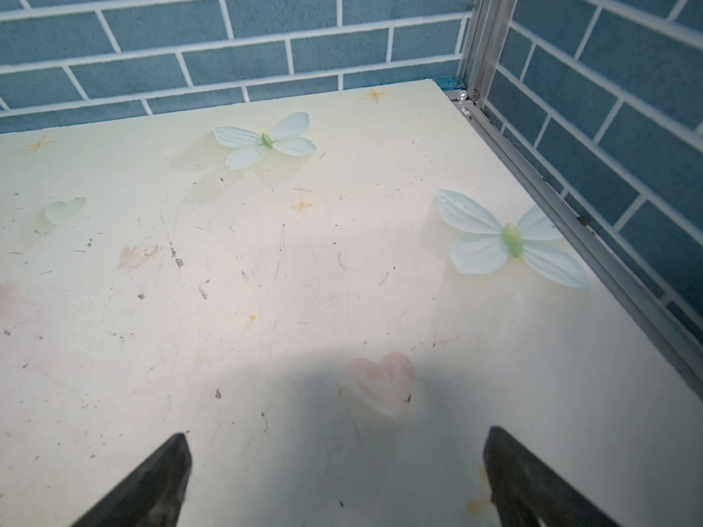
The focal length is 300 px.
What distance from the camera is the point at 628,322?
0.644 feet

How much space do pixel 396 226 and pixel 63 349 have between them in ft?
0.777

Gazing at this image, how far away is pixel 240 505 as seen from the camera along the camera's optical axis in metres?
0.127

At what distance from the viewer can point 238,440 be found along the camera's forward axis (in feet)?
0.468

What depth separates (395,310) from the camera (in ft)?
0.628

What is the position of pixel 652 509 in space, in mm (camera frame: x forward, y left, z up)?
(138, -129, -99)

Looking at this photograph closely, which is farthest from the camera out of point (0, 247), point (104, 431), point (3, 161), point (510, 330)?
point (3, 161)

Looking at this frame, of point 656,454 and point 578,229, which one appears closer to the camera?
point 656,454

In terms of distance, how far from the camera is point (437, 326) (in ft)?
0.611

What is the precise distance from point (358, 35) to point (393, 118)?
0.333ft

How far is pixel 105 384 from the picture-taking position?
154 mm

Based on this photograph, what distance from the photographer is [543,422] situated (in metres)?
0.157

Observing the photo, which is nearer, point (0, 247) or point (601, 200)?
point (0, 247)

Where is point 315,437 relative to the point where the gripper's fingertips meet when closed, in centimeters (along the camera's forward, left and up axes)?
(5.2, 1.0, -2.9)

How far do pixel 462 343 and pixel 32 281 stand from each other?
0.301m

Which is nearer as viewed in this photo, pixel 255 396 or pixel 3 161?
pixel 255 396

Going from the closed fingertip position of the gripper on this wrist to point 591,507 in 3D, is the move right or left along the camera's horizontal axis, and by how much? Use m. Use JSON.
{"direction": "right", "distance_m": 0.060}

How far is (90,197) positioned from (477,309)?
0.337 metres

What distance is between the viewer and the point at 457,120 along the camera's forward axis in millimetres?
337

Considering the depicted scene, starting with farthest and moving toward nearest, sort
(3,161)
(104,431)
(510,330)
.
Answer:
(3,161) → (510,330) → (104,431)

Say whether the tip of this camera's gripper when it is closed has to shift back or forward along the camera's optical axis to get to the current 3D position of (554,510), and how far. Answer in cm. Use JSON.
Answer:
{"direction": "back", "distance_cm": 2.7}

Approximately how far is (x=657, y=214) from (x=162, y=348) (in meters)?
0.375

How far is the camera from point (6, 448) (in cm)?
13.3

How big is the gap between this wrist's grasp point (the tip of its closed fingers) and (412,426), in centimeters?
7.4

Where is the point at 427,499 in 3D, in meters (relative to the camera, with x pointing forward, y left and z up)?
(0.134, -0.033, -0.099)

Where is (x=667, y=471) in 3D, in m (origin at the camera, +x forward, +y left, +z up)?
(0.148, -0.144, -0.089)

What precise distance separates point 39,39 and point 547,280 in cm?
52.6
